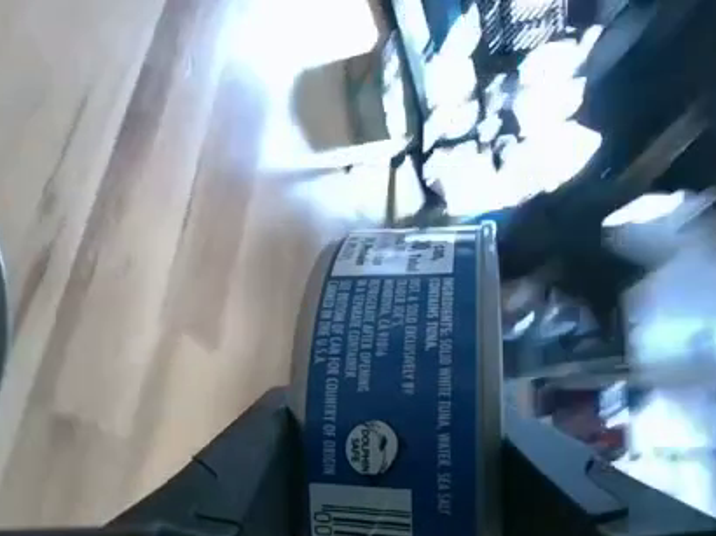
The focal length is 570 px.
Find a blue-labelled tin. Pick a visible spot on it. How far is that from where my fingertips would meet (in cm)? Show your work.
Where the fingertips would meet: pixel (387, 413), depth ≈ 10.9 cm
Blue-labelled tin: pixel (400, 411), depth ≈ 8.0 cm
Forward = object depth − fingertip depth = 8.0 − 10.9 = -2.9 cm
Right of the fingertips ≈ -0.1 cm
Down from the fingertips ≈ -0.5 cm
Distance = √(forward² + right² + down²) = √((-2.9)² + (-0.1)² + (-0.5)²) = 2.9 cm
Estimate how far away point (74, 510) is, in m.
0.171
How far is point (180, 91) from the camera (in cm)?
24.0
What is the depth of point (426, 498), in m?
0.079
